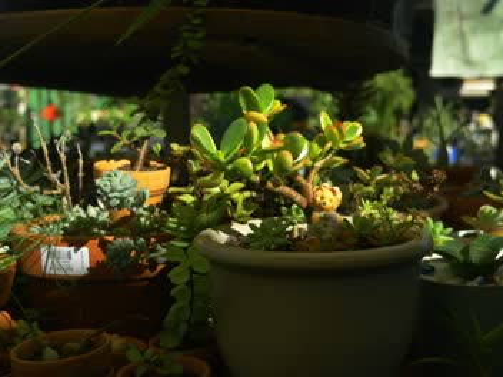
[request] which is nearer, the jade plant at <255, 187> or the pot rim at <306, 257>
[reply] The pot rim sits closer.
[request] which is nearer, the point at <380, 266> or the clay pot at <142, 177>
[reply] The point at <380, 266> sits closer.
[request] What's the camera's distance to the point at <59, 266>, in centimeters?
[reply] Roughly 119.6 cm from the viewpoint.
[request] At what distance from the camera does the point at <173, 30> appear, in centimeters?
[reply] Around 132.3 cm.
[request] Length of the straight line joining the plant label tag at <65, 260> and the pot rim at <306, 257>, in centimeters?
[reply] Roughly 34.1 cm.
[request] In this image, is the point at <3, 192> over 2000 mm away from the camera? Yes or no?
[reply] no
